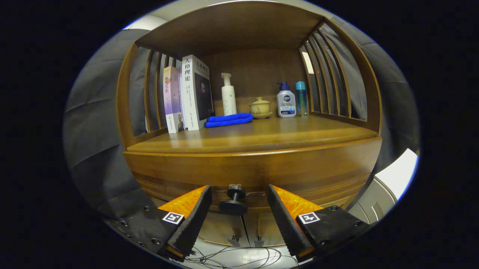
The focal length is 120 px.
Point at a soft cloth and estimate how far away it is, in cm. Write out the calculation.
Pixel: (241, 118)
Endpoints: (205, 122), (252, 117)
Size in the image = √((252 − 205)² + (122 − 117)²) = 47 px
Physical size ≈ 13.5 cm
Distance from the camera = focal length × physical size / size in the image = 120 × 13.5 / 47 = 34.5 cm
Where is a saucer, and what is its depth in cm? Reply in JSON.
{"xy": [258, 116], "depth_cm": 38.8}
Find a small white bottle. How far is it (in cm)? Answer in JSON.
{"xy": [285, 97], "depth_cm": 35.9}
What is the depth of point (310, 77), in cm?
37.1
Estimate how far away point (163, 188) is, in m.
0.177
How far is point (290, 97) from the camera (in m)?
0.356
